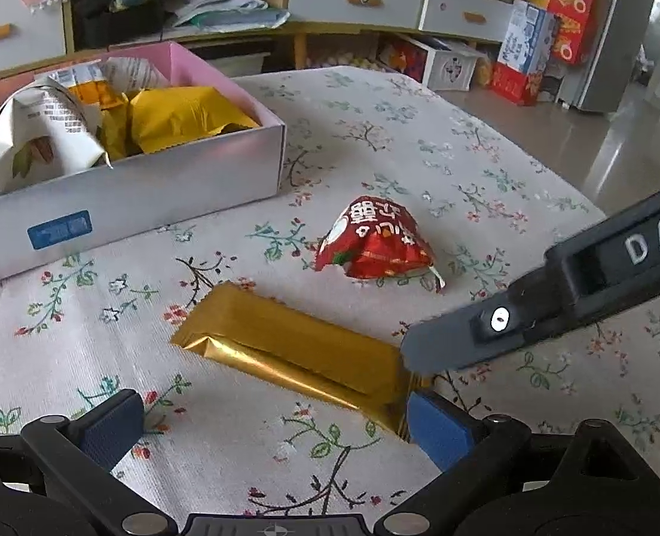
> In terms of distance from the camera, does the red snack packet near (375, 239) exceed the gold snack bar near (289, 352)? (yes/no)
Yes
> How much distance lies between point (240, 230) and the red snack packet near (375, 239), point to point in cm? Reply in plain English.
As the crow flies, point (240, 230) to the red snack packet near (375, 239) is 7.4 cm.
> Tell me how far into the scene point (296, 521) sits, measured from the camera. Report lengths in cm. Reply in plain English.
The camera is separated from point (296, 521) by 5.9 cm.
